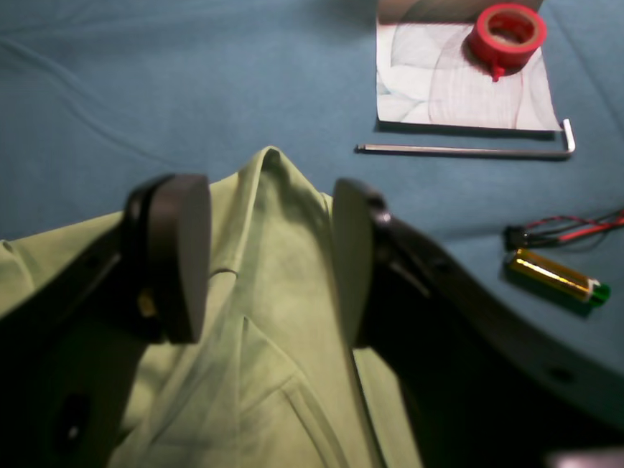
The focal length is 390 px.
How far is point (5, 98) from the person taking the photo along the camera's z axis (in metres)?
0.24

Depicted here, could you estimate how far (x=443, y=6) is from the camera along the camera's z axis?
0.27 m

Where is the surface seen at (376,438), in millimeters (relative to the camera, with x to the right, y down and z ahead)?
(29, 95, 189)

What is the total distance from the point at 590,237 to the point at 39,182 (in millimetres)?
320

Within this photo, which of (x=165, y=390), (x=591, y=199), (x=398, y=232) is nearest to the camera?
(x=398, y=232)

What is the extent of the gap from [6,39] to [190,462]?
303 mm

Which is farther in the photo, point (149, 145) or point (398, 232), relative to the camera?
point (149, 145)

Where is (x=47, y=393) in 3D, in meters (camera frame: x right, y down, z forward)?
(-0.041, 0.025, 0.057)

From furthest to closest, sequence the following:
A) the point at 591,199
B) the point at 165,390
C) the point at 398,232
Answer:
the point at 591,199, the point at 165,390, the point at 398,232

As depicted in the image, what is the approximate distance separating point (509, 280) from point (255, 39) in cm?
21.7

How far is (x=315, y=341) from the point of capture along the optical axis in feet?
0.66

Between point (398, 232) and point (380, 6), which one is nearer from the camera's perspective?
point (398, 232)

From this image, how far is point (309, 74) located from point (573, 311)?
0.664ft

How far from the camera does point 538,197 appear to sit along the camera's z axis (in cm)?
24.0

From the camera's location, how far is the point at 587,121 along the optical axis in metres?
0.26

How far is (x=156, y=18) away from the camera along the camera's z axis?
26.6 cm

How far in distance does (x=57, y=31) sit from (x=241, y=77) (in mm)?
142

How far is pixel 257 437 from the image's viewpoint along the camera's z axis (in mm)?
184

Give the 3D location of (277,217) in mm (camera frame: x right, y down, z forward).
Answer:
(-20, -9, 222)

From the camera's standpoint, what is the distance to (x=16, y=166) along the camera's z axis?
224 millimetres

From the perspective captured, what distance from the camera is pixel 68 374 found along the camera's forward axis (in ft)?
0.21

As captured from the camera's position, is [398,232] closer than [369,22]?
Yes

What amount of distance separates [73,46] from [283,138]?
6.54 inches
